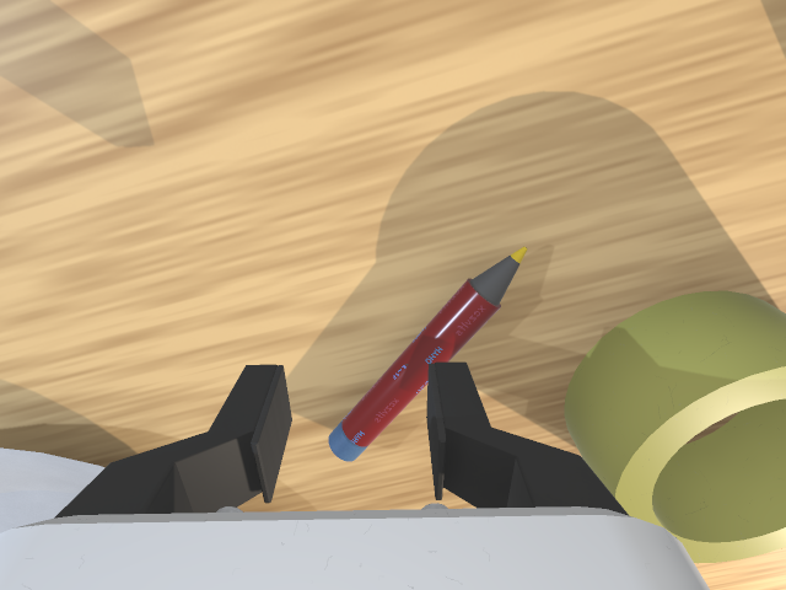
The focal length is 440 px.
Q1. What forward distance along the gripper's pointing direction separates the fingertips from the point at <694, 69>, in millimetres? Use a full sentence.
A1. The remaining forward travel before the fingers are even with the point at <694, 69> is 54 millimeters.

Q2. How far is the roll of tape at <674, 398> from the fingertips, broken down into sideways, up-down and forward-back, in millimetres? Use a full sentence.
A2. Measured from the fingertips in the gripper frame, the roll of tape at <674, 398> lies 105 millimeters right, 12 millimeters down and 9 millimeters forward.

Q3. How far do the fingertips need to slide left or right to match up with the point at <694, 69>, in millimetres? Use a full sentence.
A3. The arm's lateral step to align the jaws with the point at <694, 69> is 107 millimeters right.

